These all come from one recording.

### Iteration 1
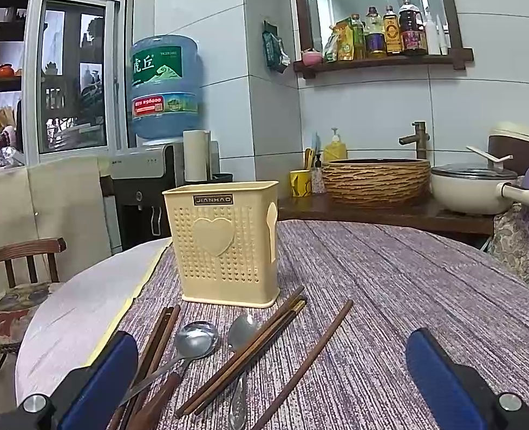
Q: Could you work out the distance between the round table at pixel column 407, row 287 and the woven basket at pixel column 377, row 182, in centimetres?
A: 57.1 centimeters

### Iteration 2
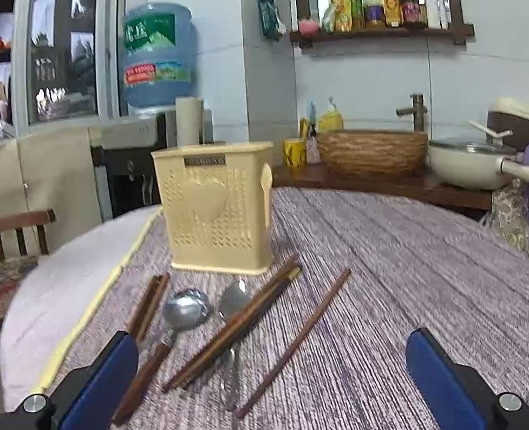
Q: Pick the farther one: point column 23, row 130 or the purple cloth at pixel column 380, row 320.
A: Point column 23, row 130

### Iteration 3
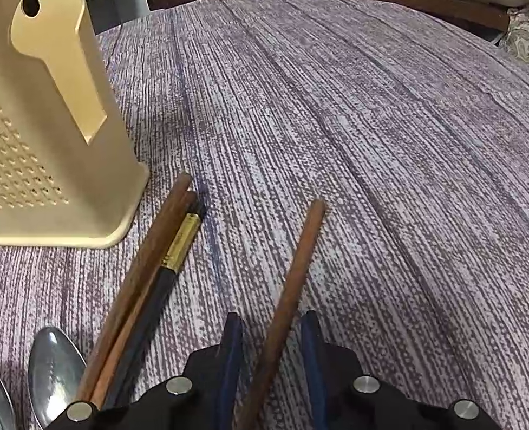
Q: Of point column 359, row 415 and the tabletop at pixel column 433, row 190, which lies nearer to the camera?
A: Point column 359, row 415
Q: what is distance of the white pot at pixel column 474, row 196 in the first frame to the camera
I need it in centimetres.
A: 76.8 centimeters

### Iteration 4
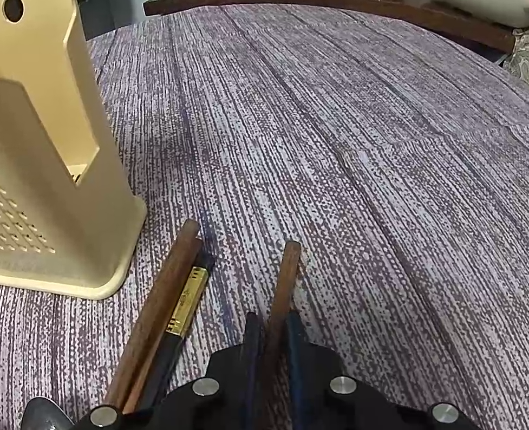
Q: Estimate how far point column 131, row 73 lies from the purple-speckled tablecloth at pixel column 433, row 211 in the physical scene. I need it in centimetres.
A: 30.1 centimeters
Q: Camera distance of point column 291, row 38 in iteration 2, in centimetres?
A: 131.5 centimeters
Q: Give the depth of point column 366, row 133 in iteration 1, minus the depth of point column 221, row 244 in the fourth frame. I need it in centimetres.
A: 118.0 centimeters
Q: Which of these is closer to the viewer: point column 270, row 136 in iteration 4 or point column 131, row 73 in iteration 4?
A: Point column 270, row 136 in iteration 4
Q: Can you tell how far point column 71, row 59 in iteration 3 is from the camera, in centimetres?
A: 12.1 centimeters
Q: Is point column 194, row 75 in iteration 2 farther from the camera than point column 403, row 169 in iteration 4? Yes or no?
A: Yes
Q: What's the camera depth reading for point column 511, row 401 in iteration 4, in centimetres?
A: 9.3 centimeters
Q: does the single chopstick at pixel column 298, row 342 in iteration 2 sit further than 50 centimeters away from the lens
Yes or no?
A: No
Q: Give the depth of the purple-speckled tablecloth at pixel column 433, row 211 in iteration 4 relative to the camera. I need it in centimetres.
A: 16.1 centimeters
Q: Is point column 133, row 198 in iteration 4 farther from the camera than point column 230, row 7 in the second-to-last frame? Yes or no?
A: No
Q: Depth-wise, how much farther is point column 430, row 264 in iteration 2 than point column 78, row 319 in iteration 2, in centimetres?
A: 8.5 centimeters
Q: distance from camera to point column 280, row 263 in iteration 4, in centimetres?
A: 14.6 centimeters
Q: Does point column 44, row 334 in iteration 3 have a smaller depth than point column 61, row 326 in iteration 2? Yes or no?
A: Yes
